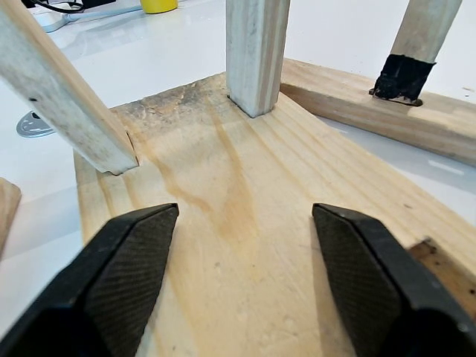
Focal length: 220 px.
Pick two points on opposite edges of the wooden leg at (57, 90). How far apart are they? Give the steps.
Physical span ≈ 2.5 cm
Edge pixels: (35, 109), (78, 74)
Span in pixels = √((78 - 35)² + (109 - 74)²) = 55 px
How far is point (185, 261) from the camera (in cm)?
9.1
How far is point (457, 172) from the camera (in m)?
0.134
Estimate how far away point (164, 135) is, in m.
0.142
